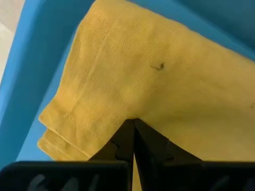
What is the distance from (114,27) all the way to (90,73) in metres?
0.027

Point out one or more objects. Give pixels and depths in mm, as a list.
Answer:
- yellow napkin (158,84): 91 mm
- tray (35,69): 104 mm

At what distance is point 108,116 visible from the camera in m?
0.102

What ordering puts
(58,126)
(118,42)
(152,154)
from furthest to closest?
(58,126) > (118,42) > (152,154)

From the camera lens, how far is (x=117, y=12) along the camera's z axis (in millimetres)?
83

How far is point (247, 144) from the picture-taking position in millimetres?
95

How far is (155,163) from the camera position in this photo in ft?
0.209

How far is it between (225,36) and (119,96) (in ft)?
0.192

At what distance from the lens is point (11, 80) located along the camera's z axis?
102mm

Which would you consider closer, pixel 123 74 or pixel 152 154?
pixel 152 154

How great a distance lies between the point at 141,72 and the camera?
9.1 cm

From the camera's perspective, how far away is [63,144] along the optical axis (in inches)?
4.42

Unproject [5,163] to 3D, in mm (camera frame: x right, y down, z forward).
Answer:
(-108, 60, 143)

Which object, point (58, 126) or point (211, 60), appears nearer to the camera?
point (211, 60)

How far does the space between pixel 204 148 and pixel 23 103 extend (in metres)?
0.120

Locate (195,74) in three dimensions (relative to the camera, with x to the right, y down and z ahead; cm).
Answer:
(3.3, -1.0, 8.6)

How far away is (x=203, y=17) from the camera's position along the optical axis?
0.264 feet

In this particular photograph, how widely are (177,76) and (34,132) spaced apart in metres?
0.113
